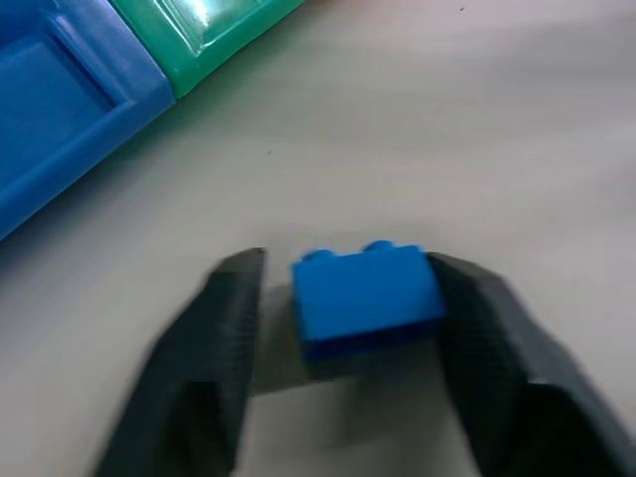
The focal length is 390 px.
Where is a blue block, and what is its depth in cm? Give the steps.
Position in the image: (372, 298)
Endpoints: (296, 309), (436, 282)
Apparent size = sqrt((436 - 296)^2 + (309 - 282)^2) = 143 px
Actual size ≈ 3.2 cm
Distance from the camera = focal length * actual size / apparent size = 390 * 3.2 / 143 = 8.7 cm
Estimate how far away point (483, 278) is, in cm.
7.8
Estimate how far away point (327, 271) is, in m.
0.091
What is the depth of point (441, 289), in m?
0.088
